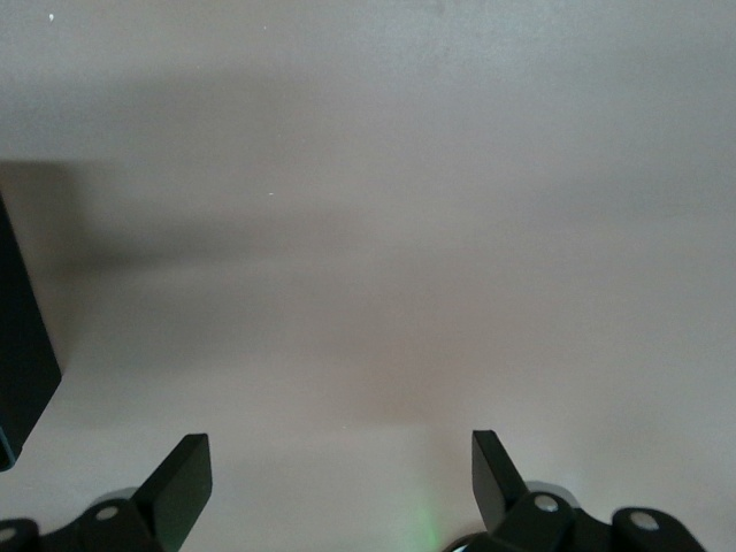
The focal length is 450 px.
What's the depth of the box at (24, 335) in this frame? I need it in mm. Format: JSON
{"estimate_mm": 383}
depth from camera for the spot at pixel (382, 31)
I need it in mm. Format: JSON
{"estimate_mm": 341}
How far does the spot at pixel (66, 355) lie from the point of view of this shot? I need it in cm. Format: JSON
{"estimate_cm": 43.8}
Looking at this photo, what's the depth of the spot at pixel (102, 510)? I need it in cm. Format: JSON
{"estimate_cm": 10.4}
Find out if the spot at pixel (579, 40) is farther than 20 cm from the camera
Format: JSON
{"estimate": true}
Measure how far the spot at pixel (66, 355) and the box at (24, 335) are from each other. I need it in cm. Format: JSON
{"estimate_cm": 6.2}
